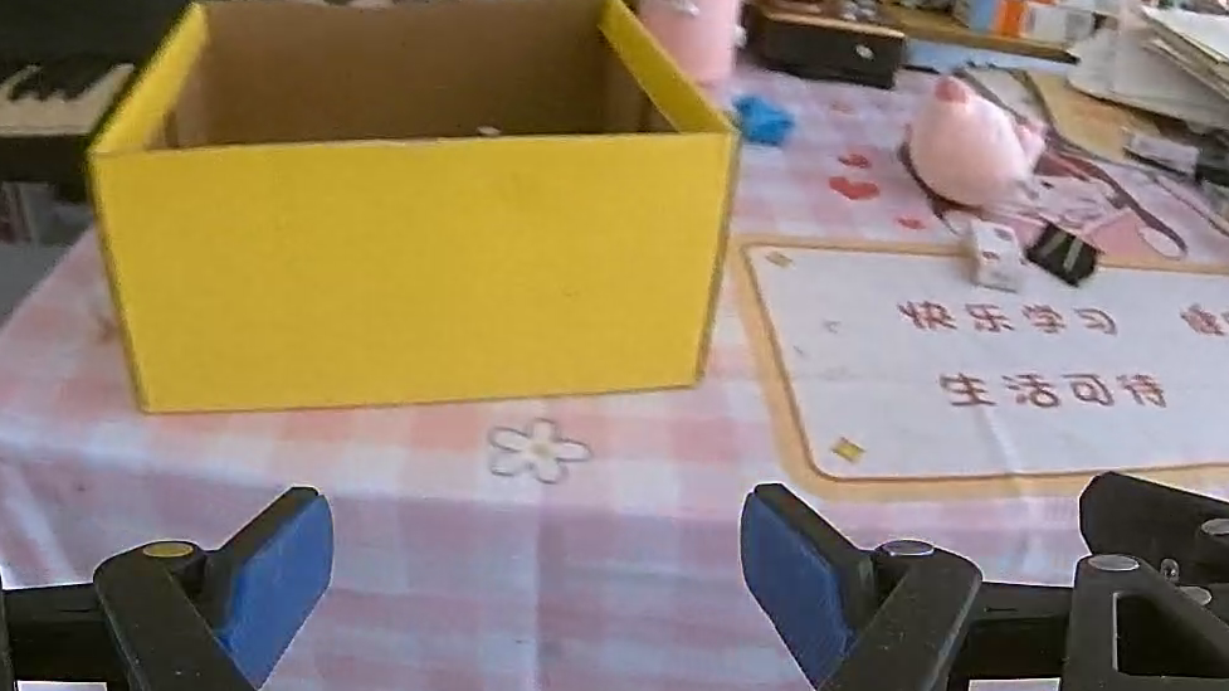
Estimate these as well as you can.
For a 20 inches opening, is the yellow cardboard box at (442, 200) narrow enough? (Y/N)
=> Y
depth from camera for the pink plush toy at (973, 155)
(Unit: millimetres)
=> 539 millimetres
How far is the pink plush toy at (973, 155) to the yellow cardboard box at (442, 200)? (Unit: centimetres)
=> 37.0 centimetres
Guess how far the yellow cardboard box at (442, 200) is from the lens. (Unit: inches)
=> 13.2 inches
